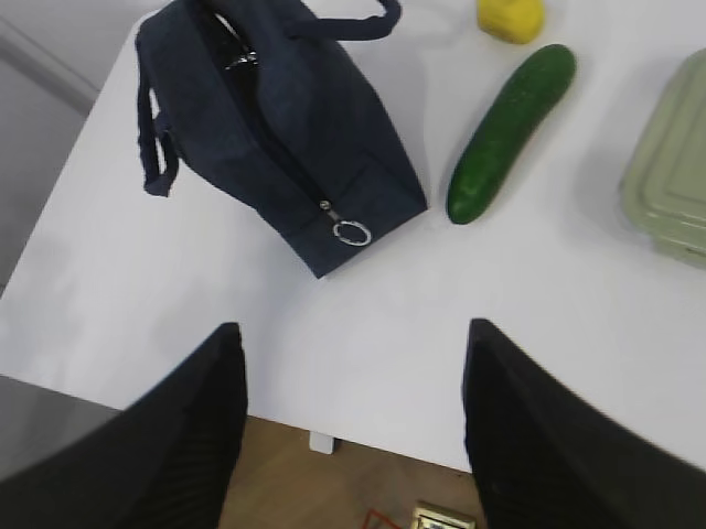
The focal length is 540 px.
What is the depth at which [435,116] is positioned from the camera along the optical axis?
0.520m

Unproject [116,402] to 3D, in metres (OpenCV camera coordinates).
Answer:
(-0.245, 0.162, 0.559)

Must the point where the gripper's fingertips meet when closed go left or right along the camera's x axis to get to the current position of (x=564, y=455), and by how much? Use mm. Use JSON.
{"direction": "right", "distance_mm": 28}

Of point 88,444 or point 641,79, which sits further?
point 641,79

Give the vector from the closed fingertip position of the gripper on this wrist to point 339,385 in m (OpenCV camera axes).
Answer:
(-0.012, 0.090, 0.327)

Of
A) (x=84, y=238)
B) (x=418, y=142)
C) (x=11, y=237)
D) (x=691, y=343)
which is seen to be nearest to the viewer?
(x=691, y=343)

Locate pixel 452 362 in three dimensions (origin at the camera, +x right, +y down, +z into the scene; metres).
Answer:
(0.073, 0.088, 0.409)

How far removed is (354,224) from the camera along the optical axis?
427 mm

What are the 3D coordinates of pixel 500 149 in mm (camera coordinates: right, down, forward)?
(114, -76, 428)

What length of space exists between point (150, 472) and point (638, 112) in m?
0.451

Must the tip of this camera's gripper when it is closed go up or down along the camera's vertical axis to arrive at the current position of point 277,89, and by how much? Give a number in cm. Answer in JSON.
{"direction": "up", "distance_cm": 12.7}

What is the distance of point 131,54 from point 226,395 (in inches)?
36.17

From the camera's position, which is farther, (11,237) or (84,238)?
(11,237)

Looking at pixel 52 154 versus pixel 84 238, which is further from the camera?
pixel 52 154

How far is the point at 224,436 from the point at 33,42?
49.18 inches

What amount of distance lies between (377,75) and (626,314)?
0.351 metres

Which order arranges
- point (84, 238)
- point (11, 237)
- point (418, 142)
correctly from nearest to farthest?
point (418, 142) → point (84, 238) → point (11, 237)

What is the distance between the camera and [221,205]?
615 mm

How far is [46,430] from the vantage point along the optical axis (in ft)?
4.359

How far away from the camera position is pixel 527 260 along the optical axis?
16.33 inches

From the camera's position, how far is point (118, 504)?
6.0 cm

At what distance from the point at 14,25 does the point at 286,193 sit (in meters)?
0.988

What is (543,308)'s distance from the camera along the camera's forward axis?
394 millimetres

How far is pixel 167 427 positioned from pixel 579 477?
0.056 meters

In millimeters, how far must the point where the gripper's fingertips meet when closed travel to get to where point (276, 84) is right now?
273

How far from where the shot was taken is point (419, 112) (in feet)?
1.745

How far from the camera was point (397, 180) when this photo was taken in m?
0.437
